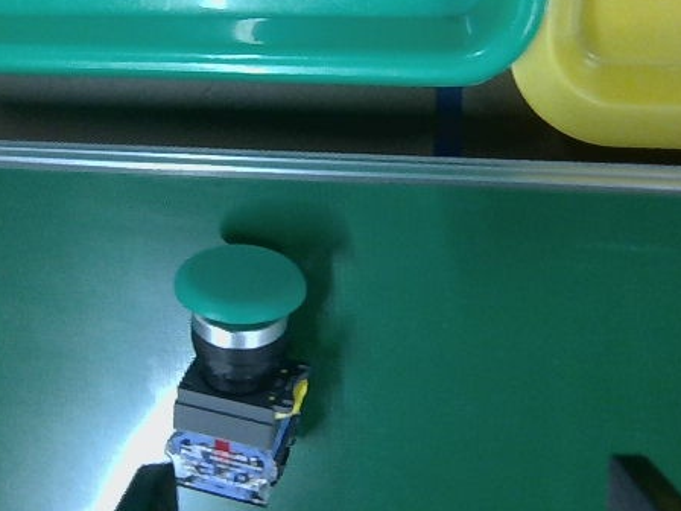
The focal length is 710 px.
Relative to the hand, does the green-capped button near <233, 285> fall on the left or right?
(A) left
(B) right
(A) left
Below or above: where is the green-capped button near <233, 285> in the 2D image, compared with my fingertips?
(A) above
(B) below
(A) above
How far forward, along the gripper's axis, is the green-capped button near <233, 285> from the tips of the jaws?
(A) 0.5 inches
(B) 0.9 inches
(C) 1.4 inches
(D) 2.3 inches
(D) 2.3 inches
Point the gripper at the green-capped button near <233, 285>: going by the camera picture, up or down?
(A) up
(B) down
(A) up
